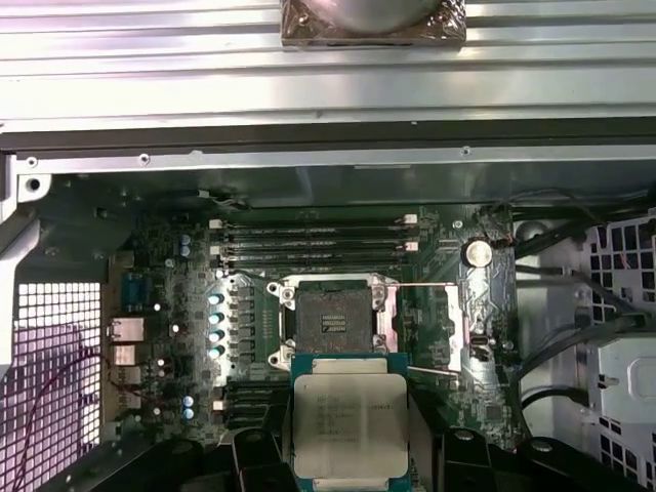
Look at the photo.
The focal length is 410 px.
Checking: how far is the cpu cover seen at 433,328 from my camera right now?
12.4 inches
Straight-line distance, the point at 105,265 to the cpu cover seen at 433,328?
9.7 inches
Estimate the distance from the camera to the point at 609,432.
12.0 inches
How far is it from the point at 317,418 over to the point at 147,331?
7.6 inches
